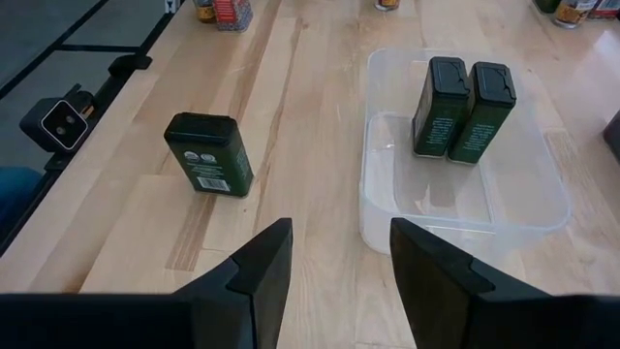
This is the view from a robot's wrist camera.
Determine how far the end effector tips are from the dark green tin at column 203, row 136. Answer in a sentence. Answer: The Euclidean distance from the gripper fingertips to the dark green tin at column 203, row 136 is 180 millimetres.
